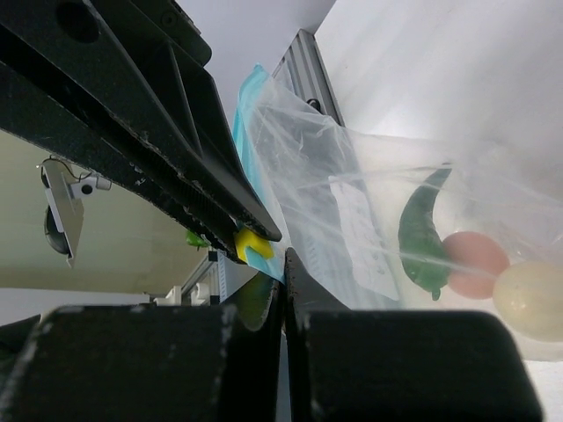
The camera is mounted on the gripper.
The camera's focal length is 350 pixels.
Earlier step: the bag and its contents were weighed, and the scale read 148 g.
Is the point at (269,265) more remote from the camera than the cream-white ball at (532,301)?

No

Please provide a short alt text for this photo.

A black gripper holds the edge of a clear plastic bag with several objects inside it.

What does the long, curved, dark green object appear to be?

It appears to be a green pepper, possibly a toy one.

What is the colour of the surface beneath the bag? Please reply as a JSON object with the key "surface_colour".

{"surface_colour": "white"}

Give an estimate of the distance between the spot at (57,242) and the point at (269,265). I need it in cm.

64.3

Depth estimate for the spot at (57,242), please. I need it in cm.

61.5

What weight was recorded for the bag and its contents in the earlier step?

148 g

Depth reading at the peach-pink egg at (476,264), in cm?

32.7

